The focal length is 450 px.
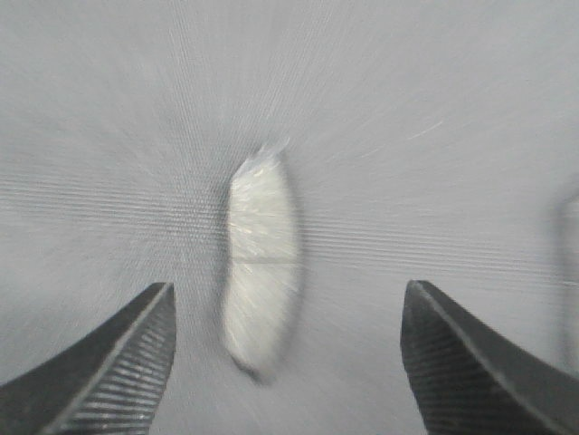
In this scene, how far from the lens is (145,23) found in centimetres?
26.4

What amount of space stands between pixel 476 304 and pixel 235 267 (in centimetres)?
13.8

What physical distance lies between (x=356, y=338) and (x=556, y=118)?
17.3 cm

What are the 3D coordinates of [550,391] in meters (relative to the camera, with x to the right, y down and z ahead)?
(0.041, 0.030, 0.070)

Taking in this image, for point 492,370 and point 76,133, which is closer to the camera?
point 492,370

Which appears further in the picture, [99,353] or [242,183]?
[242,183]

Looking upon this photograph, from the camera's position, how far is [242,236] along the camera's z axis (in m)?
0.254

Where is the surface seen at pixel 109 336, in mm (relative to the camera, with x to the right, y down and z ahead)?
(-36, 27, 89)

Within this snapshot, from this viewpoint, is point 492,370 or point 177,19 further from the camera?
point 177,19

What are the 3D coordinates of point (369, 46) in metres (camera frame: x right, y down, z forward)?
(0.048, -0.092, 0.264)

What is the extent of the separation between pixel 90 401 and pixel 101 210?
7.92 inches

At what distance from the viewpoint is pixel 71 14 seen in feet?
0.865

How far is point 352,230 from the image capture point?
0.256 m

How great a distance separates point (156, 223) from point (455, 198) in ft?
0.566

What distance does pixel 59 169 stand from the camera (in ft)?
0.845

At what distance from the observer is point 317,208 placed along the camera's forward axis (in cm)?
25.7

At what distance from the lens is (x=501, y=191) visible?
0.847 ft

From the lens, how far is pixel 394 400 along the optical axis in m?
0.250

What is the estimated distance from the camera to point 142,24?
264 millimetres

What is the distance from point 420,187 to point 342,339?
0.320 ft

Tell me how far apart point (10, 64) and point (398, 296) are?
262mm
